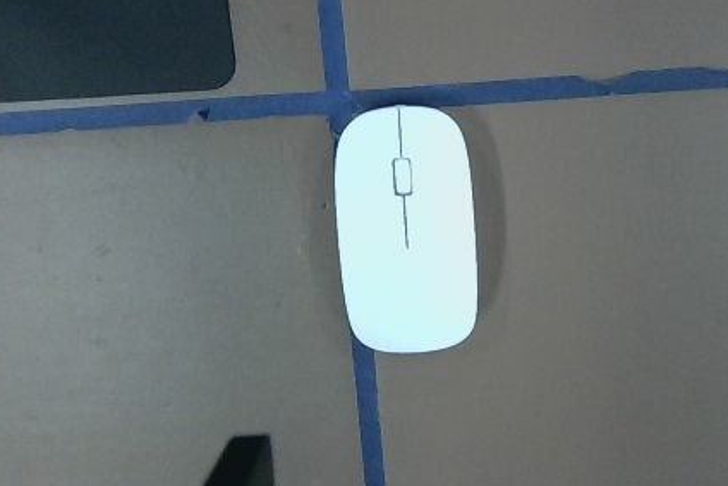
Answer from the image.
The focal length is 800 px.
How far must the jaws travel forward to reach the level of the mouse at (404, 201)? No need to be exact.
roughly 187 millimeters
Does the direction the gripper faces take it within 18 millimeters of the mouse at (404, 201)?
no
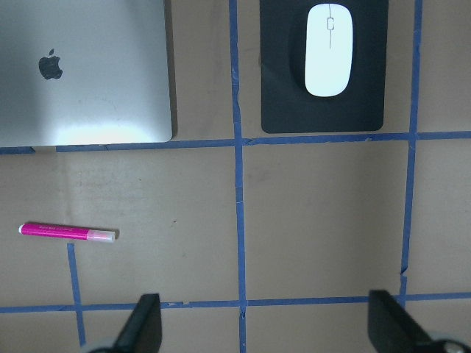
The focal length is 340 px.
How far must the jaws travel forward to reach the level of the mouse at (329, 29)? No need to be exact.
roughly 286 millimeters
